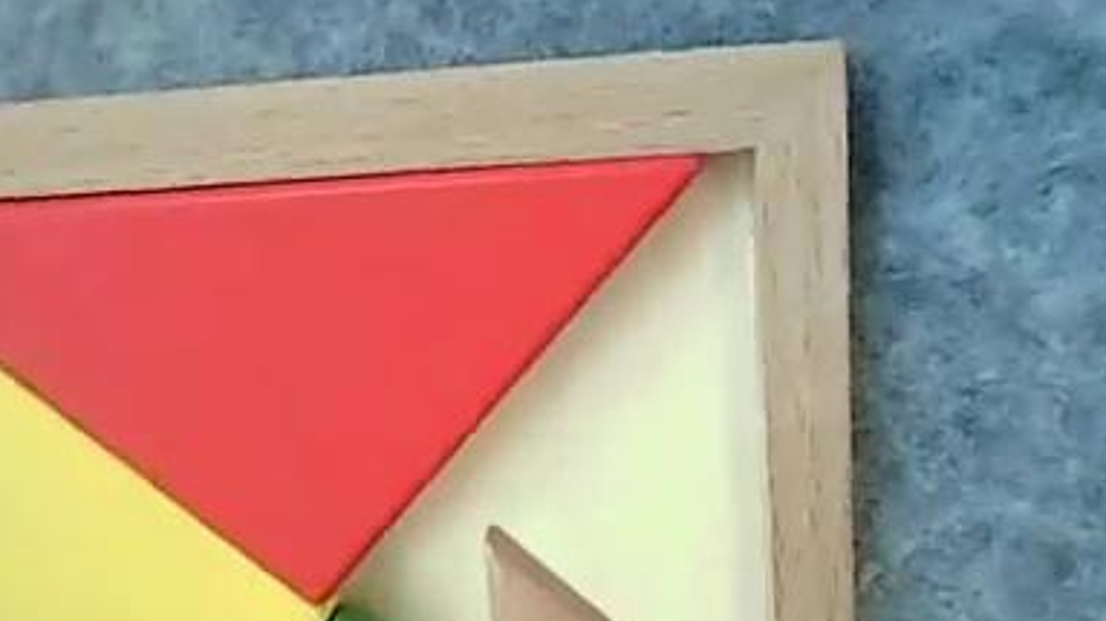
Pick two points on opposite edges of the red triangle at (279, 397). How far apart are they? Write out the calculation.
Physical size ≈ 4.7 cm
Edges: (265, 185), (293, 589)
Size in the image = √((293 − 265)² + (589 − 185)²) = 405 px
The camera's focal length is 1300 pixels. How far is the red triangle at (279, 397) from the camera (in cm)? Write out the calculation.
Depth = focal length × physical size / size in the image = 1300 × 4.7 / 405 = 15.1 cm
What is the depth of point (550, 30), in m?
0.14
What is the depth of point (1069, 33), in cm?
13.5
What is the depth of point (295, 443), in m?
0.15
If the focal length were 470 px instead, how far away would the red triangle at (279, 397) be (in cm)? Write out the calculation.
Depth = focal length × physical size / size in the image = 470 × 4.7 / 405 = 5.5 cm
